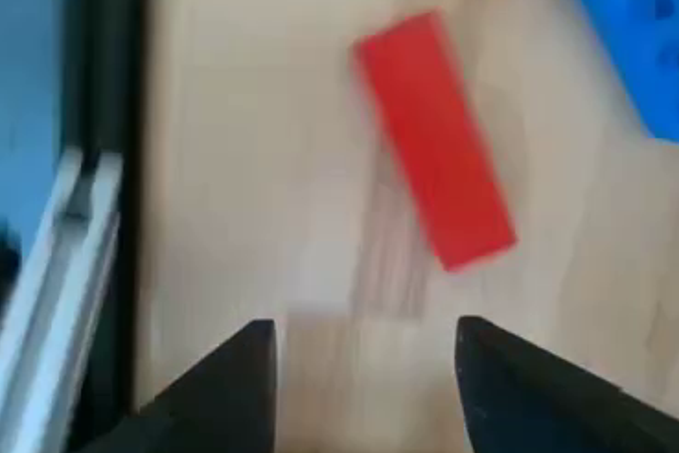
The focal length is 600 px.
<question>Does the red block measure less than 10 mm from side to side? Return a boolean.</question>
<answer>False</answer>
<question>Give me the longest visible dimension of the red block.</question>
<answer>74 mm</answer>
